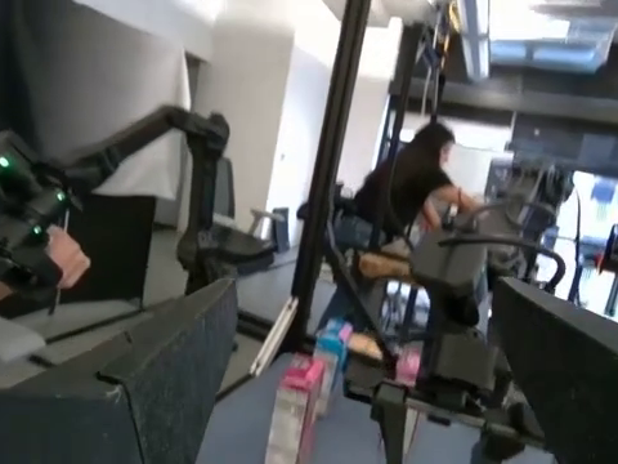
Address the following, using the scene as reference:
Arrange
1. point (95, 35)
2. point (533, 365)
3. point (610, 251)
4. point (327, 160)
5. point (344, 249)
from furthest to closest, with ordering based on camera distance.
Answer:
point (610, 251)
point (95, 35)
point (344, 249)
point (327, 160)
point (533, 365)

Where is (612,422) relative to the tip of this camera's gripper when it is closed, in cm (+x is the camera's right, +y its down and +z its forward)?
(3.4, 1.5, -4.1)

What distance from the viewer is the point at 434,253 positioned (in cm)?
34.7

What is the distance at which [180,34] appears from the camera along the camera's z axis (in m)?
3.51

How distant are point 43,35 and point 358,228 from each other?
1899mm

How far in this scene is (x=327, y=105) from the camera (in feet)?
2.39

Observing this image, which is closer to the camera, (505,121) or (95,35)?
(95,35)

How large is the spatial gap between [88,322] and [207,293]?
283.2 cm

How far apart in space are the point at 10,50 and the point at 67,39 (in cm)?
29.0

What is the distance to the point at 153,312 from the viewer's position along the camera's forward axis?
2.84 meters

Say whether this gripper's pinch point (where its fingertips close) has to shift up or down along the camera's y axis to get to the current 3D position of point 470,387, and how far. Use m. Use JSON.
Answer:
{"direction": "down", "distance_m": 0.106}

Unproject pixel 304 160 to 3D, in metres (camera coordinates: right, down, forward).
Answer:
(-0.035, -0.658, 3.873)

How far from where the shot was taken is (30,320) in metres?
2.48

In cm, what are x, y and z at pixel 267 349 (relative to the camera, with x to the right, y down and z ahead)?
(-7.1, 20.4, 73.3)

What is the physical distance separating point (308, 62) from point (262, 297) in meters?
2.05

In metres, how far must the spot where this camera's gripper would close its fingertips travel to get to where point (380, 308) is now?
1.75

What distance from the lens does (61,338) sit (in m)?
2.35

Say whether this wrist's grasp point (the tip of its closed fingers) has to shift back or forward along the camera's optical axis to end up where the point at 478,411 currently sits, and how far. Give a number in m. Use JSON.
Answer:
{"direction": "forward", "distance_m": 0.231}

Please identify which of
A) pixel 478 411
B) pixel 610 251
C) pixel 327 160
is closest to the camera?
pixel 478 411

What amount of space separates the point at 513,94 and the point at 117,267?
3.66 metres

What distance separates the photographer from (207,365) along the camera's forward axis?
8.3cm

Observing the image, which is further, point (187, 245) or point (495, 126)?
point (495, 126)

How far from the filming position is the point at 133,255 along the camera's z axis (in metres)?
2.92

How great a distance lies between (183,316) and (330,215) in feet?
2.21

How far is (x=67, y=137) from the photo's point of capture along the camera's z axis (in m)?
2.34

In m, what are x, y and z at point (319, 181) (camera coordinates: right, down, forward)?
(0.020, -0.089, 0.736)
